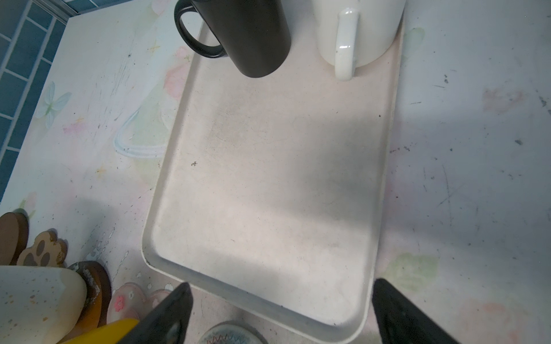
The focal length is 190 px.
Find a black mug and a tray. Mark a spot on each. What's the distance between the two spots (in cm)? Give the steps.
Black mug: pixel (247, 24), depth ≈ 18.6 cm
Tray: pixel (263, 225), depth ≈ 21.3 cm
Gap across the image ≈ 18.7 cm
Depth gap = 21.3 - 18.6 = 2.7 cm
Total distance = √(gap across the image² + depth gap²) = √(18.7² + 2.7²) = 18.9 cm
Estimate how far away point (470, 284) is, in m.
0.15
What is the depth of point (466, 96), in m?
0.18
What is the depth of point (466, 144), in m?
0.17
